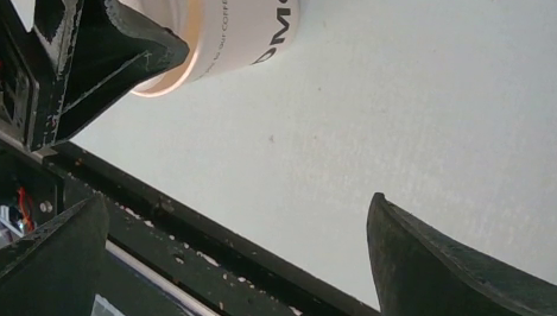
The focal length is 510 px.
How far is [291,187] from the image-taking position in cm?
37.3

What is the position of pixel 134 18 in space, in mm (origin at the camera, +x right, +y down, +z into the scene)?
(-54, -52, 186)

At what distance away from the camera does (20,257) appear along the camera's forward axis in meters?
0.09

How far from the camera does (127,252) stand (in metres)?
0.50

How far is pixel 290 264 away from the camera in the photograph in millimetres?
391

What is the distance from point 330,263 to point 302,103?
0.11 meters

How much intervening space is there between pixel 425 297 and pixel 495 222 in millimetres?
214

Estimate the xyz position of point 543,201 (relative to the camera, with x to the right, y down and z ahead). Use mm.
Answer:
(140, 23, 282)

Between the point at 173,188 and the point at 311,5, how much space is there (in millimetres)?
203

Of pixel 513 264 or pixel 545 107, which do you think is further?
pixel 513 264

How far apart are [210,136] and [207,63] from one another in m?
0.15

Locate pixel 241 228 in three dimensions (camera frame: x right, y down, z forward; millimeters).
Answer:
(-30, 56, 409)

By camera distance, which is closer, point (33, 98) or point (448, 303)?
point (448, 303)

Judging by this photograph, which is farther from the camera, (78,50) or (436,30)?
(436,30)

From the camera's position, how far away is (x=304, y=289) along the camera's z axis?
38.9 cm

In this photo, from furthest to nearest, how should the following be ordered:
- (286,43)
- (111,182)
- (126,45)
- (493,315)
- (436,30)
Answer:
1. (111,182)
2. (286,43)
3. (436,30)
4. (126,45)
5. (493,315)

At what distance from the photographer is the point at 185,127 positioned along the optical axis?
42.0 centimetres

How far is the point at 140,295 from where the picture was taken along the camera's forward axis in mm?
495

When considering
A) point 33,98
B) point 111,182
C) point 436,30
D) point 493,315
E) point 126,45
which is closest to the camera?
point 493,315

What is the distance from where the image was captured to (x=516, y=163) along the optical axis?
285 mm

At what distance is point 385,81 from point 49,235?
24.7 centimetres

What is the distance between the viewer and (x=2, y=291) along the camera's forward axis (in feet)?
0.27

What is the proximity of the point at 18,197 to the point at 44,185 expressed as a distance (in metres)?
0.05
